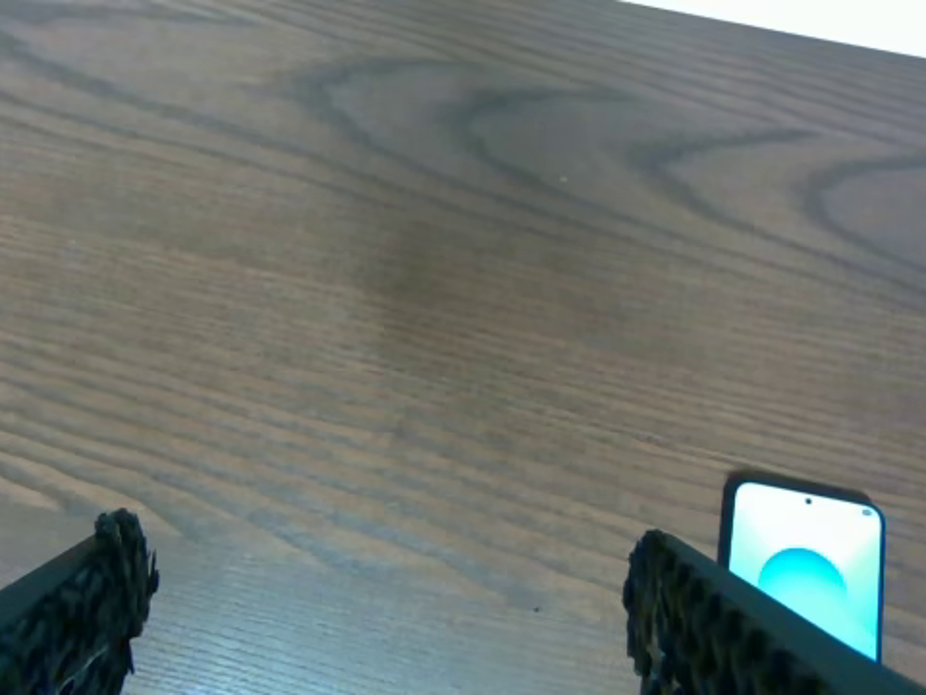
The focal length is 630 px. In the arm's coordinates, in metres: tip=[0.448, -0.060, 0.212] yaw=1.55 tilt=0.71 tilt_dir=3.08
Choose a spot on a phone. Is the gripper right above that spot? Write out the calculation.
Phone: at (801, 533)
Spot straight below the gripper: (367, 528)
Error right in the picture ≈ 0.209 m
Error up in the picture ≈ 0.000 m
Picture right, in the arm's axes = (cos(yaw), sin(yaw)) = (cos(1.55), sin(1.55)) = (0.021, 1.000)
Picture up, in the arm's axes = (-sin(yaw), cos(yaw)) = (-1.000, 0.021)
Move = error right × picture right + error up × picture up = 0.209 × (0.021, 1.000) + 0.000 × (-1.000, 0.021) = (0.004, 0.209) m
Goal = tip + move = (0.448, -0.060) + (0.004, 0.209) = (0.452, 0.149) m
Length of the move = √(0.004² + 0.209²) = 0.209 m
Lined up (within 0.02 m)? 0.209 ≥ 0.02, so no
